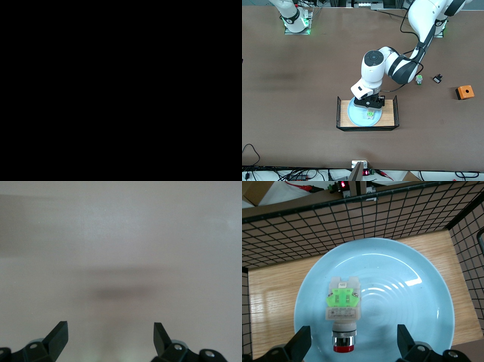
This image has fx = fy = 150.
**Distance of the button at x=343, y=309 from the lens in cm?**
Its depth is about 15.9 centimetres.

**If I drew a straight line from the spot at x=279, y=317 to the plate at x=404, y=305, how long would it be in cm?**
They're about 16.4 centimetres apart.

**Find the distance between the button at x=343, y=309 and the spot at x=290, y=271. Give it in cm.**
About 9.9 centimetres apart.

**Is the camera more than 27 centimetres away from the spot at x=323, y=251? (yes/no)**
no

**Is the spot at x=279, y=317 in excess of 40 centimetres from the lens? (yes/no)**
no

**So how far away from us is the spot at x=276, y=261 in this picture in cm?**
Estimated at 20.3 centimetres.

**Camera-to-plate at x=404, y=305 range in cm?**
It's about 19.0 centimetres away.

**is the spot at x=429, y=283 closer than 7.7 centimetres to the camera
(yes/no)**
no

